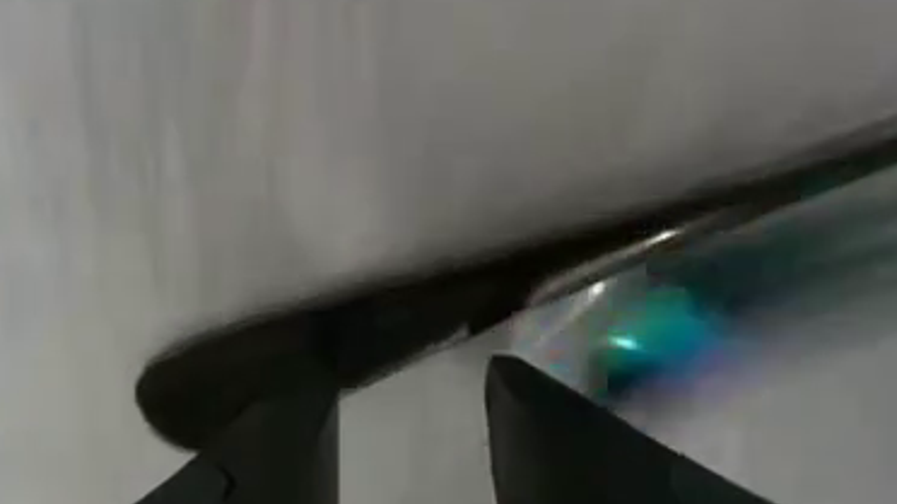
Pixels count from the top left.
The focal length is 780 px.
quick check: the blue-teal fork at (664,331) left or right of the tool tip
Right, no doubt.
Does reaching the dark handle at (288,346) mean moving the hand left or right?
Left, that's it.
